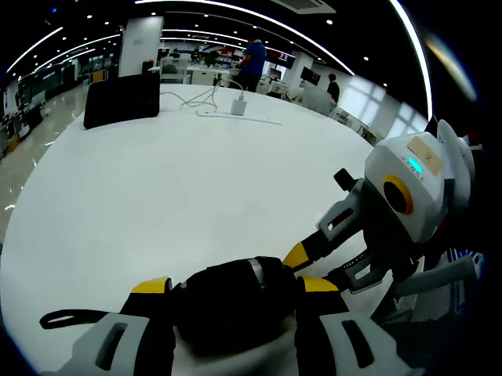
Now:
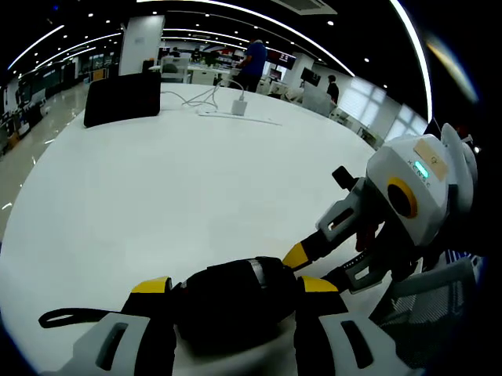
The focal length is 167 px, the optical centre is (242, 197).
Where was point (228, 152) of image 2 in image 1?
[228, 152]
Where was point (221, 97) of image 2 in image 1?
[221, 97]
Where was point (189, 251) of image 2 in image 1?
[188, 251]
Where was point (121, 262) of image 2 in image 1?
[121, 262]
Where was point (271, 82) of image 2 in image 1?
[271, 82]
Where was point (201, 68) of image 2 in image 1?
[201, 68]
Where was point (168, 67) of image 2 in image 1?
[167, 68]
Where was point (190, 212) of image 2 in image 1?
[189, 212]
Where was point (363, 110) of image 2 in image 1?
[363, 109]
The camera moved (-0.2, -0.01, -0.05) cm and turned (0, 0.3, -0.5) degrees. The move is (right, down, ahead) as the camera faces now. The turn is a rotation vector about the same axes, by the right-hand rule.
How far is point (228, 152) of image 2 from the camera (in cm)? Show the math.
Match in image 1: (228, 152)
Lens distortion: small
Corrected for the turn = (228, 152) rotated by (0, -0.3, 0.5) degrees = (228, 152)
Parallax in x = 228 - 228 = 0 px, too small to triangulate
Depth ~ 31.0 cm
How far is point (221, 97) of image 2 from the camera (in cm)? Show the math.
Match in image 1: (221, 97)
Lens distortion: too large to triangulate
Depth ~ 61.7 cm
